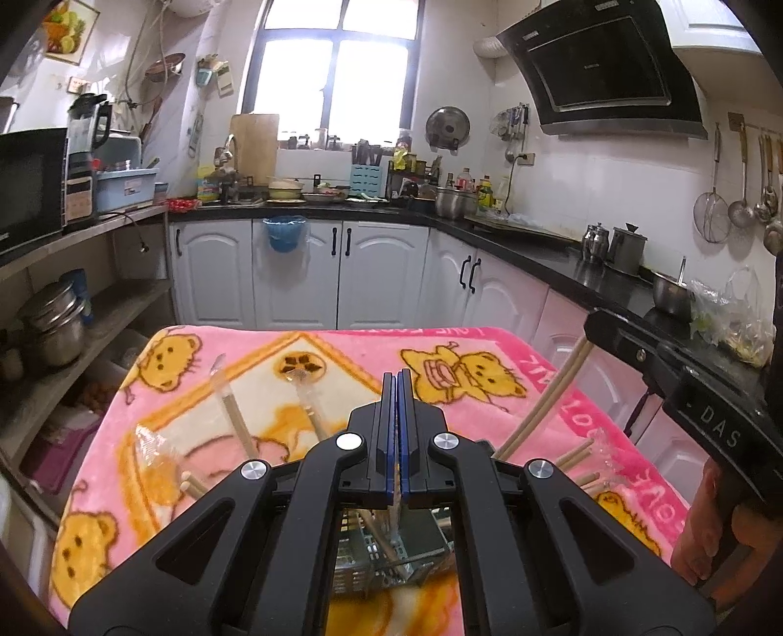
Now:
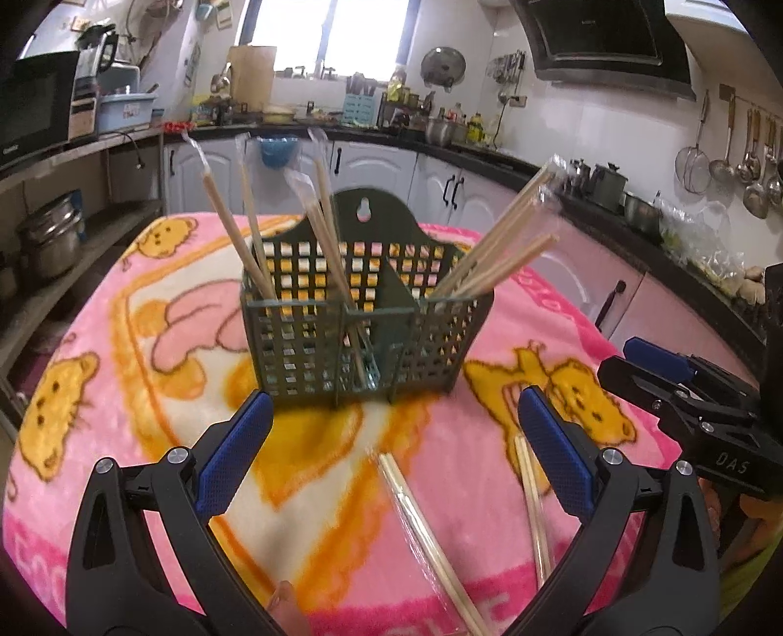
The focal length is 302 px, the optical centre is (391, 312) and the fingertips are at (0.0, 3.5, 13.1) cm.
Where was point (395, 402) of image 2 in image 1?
[425, 585]
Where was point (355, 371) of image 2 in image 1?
[384, 559]
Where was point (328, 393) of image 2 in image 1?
[358, 589]
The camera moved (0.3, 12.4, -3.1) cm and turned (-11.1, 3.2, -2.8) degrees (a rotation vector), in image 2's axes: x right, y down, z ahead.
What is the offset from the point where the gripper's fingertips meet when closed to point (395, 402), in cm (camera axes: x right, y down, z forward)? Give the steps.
Same point in image 1: (425, 585)
Lens distortion: too large to triangulate
Depth by eye ≈ 25.6 cm
Right of the camera ≈ 0.4 cm
Down from the camera ≈ 7.9 cm
From the fingertips = (right, down, depth) - fingertips = (0.4, 7.9, 25.6) - (0.0, 3.5, 13.1) = (0.4, 4.4, 12.5) cm
Between the fingers? no
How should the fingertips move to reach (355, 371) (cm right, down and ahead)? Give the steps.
Same point in image 1: (384, 559)
Lens distortion: too large to triangulate
Depth by eye ≈ 23.5 cm
Right of the camera = (x - centre x) × depth / focal length = (355 - 391) × 23.5 / 302 = -2.8 cm
Down from the camera = (y - centre y) × depth / focal length = (371 - 312) × 23.5 / 302 = 4.6 cm
From the fingertips = (right, down, depth) - fingertips = (-2.8, 4.6, 23.5) - (0.0, 3.5, 13.1) = (-2.8, 1.1, 10.4) cm
Between the fingers? no
